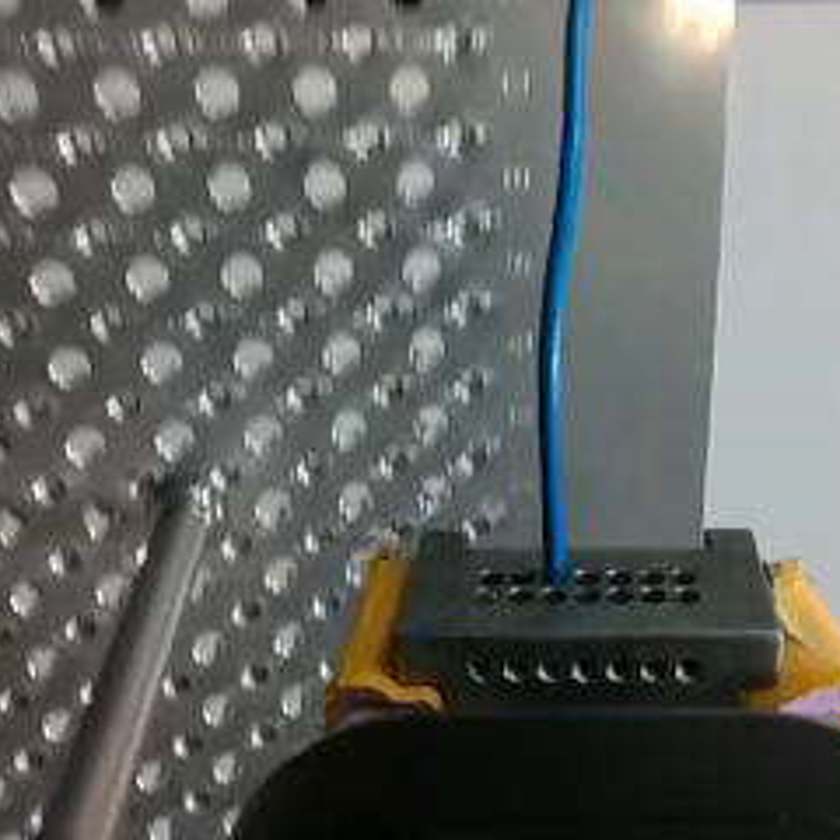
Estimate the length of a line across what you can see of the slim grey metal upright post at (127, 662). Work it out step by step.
True size ≈ 1.1 cm
Edges: (106, 657), (163, 673)
Apparent size = √((163 - 106)² + (673 - 657)²) = 59 px
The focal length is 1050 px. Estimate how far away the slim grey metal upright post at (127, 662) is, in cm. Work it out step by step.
Distance from the camera = focal length × true size / apparent size = 1050 × 1.1 / 59 = 19.6 cm
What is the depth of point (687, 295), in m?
0.258
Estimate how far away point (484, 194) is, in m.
0.240
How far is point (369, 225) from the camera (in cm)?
23.7
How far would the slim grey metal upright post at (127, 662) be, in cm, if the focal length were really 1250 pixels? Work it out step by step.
Distance from the camera = focal length × true size / apparent size = 1250 × 1.1 / 59 = 23.3 cm
